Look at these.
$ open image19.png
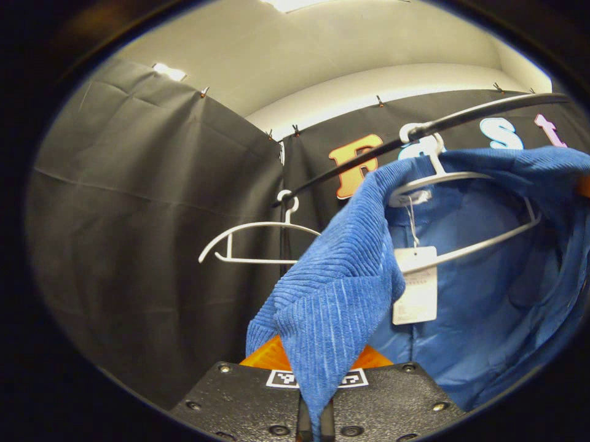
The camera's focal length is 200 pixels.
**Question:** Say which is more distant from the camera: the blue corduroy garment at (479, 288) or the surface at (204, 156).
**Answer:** surface at (204, 156)

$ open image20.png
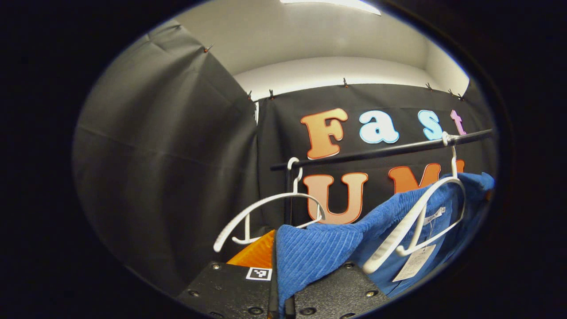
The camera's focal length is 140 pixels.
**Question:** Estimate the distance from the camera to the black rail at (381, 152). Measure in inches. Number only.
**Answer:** 8.1

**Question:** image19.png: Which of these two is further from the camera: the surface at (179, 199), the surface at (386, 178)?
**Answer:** surface at (179, 199)

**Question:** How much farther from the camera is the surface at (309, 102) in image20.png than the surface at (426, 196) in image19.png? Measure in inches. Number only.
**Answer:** 24.9

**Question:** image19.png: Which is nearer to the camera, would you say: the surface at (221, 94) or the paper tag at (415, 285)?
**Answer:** paper tag at (415, 285)

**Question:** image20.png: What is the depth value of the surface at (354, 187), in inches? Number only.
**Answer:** 24.7

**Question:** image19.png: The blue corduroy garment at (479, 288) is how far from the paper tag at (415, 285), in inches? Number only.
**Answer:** 3.3

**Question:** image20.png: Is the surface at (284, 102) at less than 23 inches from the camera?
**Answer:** No

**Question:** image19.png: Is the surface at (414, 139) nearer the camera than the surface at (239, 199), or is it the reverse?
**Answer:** surface at (414, 139)

